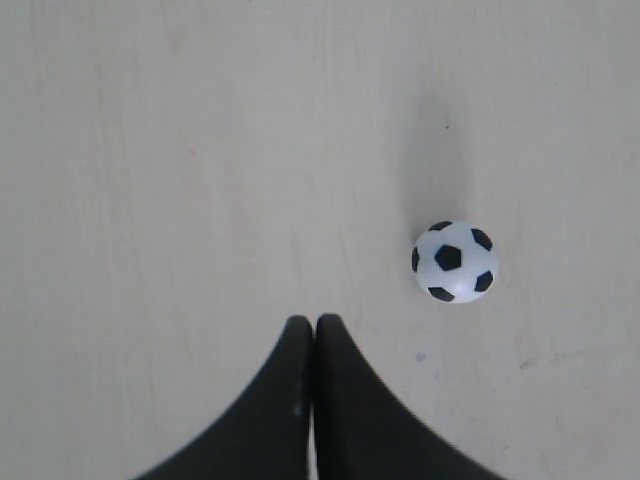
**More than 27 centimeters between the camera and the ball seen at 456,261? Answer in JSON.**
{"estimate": false}

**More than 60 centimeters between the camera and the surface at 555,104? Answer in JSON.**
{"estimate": false}

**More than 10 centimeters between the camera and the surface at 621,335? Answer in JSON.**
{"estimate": true}

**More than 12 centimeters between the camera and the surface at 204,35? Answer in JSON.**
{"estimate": true}

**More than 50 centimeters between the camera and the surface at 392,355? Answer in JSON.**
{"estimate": false}

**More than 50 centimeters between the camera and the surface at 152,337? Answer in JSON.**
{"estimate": false}

